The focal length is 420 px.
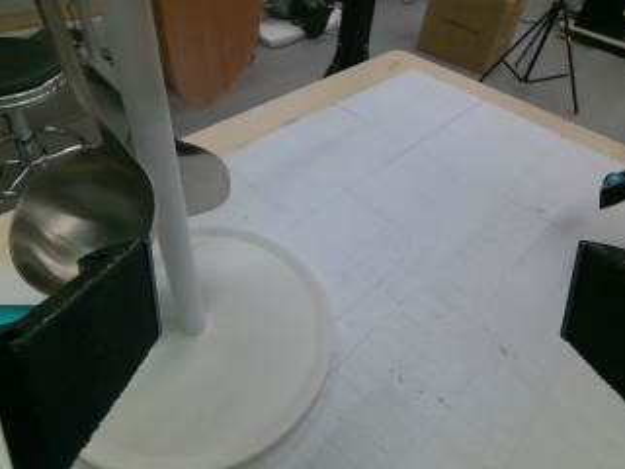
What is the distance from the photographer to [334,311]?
0.34 meters

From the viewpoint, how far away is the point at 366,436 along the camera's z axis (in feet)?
0.91

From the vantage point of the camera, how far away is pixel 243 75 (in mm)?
1953

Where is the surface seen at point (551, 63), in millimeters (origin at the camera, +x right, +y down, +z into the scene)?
(1343, -959, 2332)

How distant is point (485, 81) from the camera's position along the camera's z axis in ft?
6.92

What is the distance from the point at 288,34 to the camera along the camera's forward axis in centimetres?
224.2

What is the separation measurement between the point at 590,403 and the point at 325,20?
93.31 inches

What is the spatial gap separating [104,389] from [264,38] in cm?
235.2

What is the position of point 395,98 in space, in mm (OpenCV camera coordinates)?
(121, -198, 612)

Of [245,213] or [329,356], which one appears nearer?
[329,356]

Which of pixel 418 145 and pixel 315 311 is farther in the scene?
pixel 418 145

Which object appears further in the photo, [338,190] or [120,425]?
[338,190]

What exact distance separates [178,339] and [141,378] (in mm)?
35

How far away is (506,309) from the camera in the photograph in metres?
0.36

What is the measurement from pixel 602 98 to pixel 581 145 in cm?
199.0

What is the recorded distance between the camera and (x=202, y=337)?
0.31 meters

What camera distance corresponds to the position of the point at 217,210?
415 mm

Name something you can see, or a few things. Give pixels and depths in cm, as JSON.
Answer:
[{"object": "white pole", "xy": [161, 167], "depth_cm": 20.8}]
